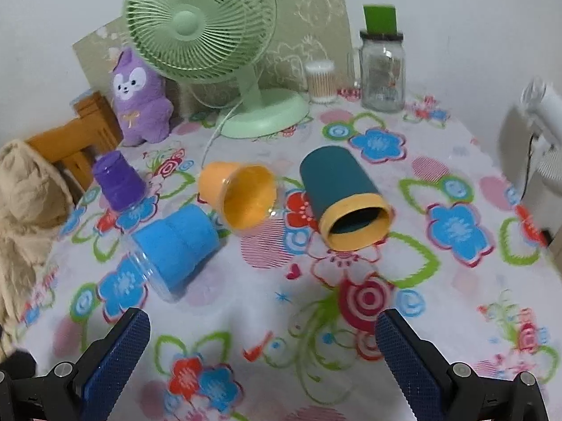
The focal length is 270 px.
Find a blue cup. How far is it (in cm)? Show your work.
Location: (171, 247)
Endpoints: (157, 220), (193, 271)
Span in the image = √((193 − 157)² + (271 − 220)²) = 62 px
Real span ≈ 5.8 cm
Distance = focal length × real span / span in the image = 270 × 5.8 / 62 = 25.3 cm
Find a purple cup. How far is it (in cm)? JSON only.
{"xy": [119, 180], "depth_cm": 34.8}
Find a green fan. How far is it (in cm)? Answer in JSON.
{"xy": [201, 6], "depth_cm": 23.8}
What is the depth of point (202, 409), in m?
0.183
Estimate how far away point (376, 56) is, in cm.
33.8
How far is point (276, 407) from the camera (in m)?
0.175
